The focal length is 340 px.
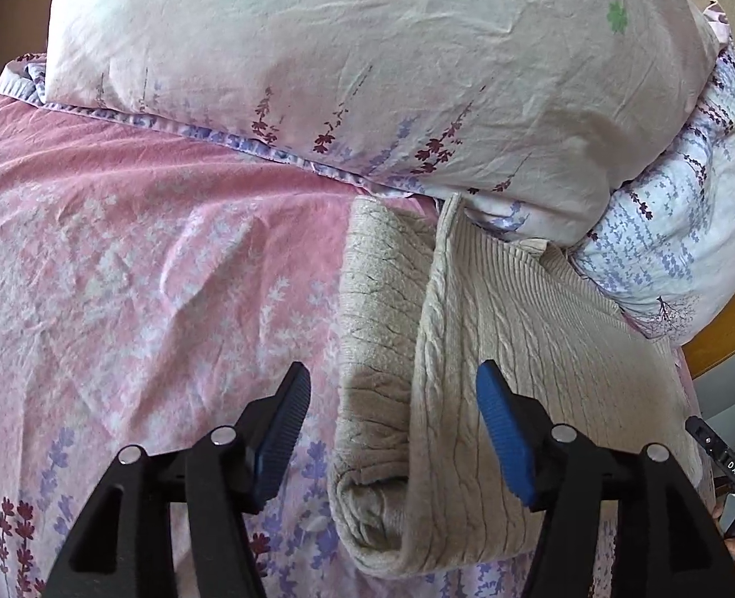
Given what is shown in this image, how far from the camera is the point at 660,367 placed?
1.070ft

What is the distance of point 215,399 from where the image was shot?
0.12m

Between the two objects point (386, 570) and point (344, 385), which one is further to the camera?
point (344, 385)

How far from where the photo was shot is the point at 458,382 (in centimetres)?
15.1

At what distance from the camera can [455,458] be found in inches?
5.13

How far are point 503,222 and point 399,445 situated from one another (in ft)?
0.62

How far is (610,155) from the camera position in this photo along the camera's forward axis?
197 millimetres

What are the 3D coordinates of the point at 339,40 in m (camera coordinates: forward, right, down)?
(0.124, -0.015, -0.117)

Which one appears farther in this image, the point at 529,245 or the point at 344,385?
the point at 529,245

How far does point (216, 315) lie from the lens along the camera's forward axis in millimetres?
141

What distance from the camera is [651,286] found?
11.53 inches

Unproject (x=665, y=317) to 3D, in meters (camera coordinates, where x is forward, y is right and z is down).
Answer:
(0.325, 0.393, 0.030)

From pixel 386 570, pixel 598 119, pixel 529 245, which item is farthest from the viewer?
pixel 529 245

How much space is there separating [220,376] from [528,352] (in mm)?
172

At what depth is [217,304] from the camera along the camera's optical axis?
143 mm

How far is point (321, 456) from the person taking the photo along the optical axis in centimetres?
13.0

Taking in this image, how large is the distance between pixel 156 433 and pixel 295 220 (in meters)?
0.13

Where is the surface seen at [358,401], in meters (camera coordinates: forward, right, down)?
(0.133, -0.004, 0.041)

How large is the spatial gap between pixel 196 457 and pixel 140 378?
0.210 ft

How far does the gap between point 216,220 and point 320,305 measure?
0.07m

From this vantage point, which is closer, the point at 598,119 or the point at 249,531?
the point at 249,531

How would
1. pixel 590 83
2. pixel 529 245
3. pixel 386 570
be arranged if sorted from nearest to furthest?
1. pixel 386 570
2. pixel 590 83
3. pixel 529 245

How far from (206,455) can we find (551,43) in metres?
0.22
